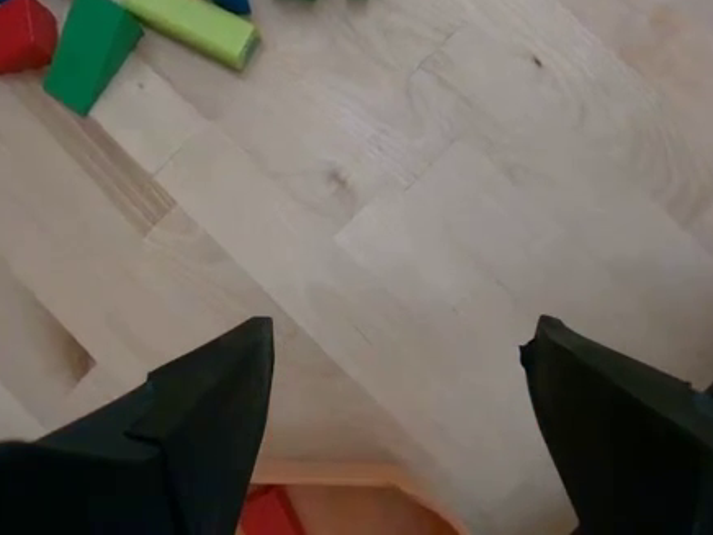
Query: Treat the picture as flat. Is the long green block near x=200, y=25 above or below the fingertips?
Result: Above
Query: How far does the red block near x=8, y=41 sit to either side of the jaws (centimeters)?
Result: 20.0 cm to the left
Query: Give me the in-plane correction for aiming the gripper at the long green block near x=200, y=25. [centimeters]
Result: 9.5 cm to the left / 6.6 cm up
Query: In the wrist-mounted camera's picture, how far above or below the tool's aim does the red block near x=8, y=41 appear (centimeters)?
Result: 5.9 cm up
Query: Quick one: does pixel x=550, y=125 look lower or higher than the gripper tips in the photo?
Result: Higher
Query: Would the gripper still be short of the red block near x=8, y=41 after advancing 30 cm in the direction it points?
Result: No
